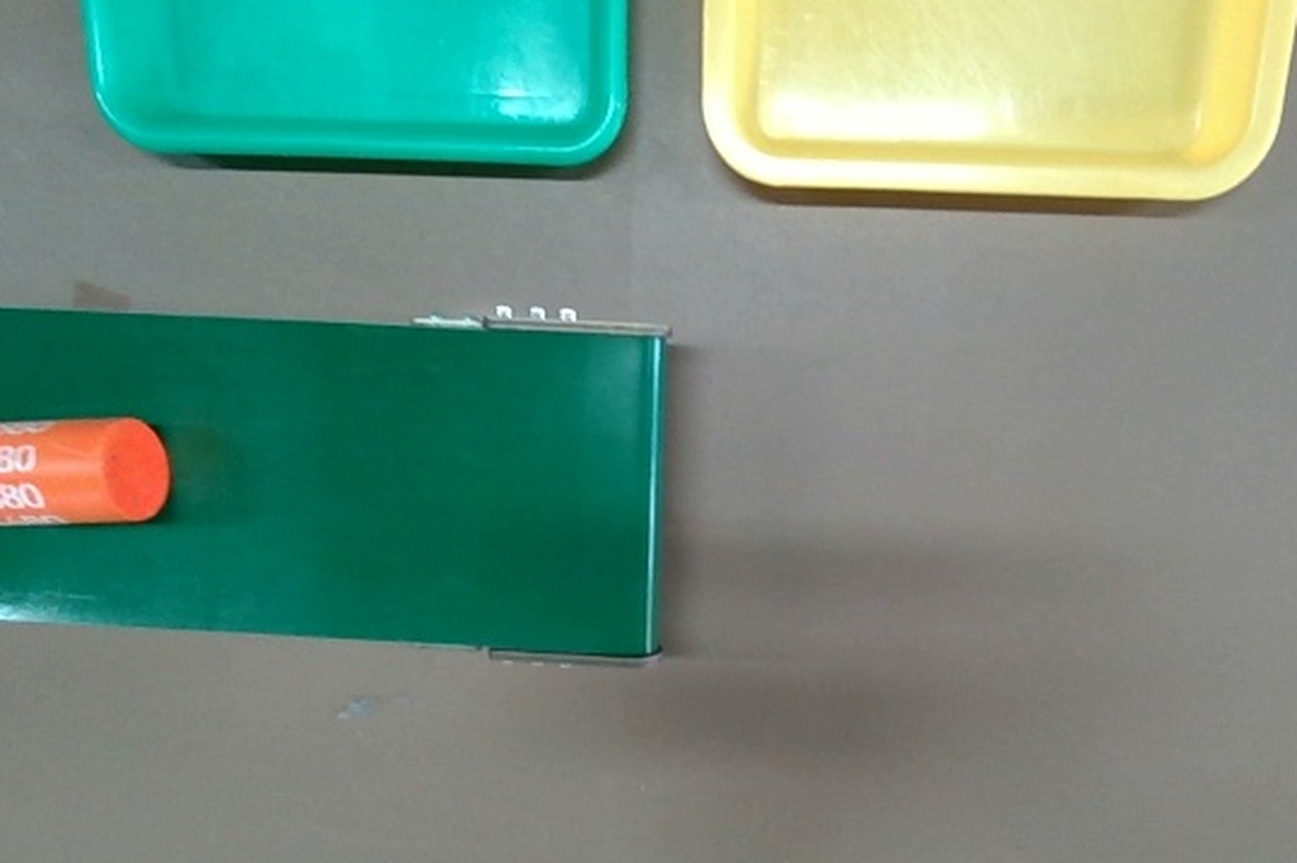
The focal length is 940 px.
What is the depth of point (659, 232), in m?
0.47
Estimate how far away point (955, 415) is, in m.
0.48
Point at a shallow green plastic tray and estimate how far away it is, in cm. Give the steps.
Position in the image: (502, 71)
Opposite edges: (90, 71), (625, 71)
Apparent size = 625 - 90 = 535 px
Physical size ≈ 25.3 cm
Depth = focal length × physical size / apparent size = 940 × 25.3 / 535 = 44.5 cm
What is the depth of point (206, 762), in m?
0.55
